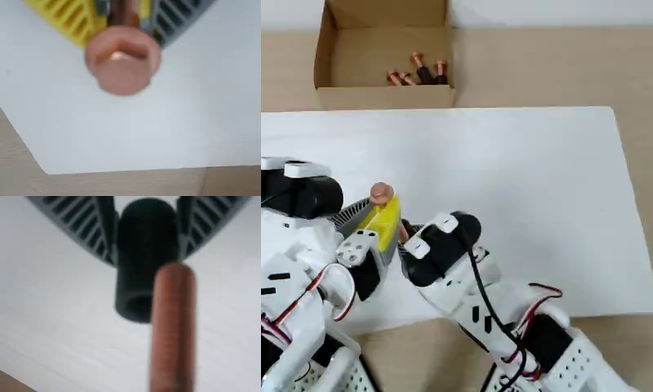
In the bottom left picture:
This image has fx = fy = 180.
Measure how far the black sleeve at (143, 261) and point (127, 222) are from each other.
~2 cm
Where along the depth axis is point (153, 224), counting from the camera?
9 cm from the camera.
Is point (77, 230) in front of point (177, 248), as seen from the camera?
yes
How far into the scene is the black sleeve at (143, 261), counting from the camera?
It's about 9 cm away.
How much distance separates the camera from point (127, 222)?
About 9 cm.
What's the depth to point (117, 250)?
Approximately 10 cm.
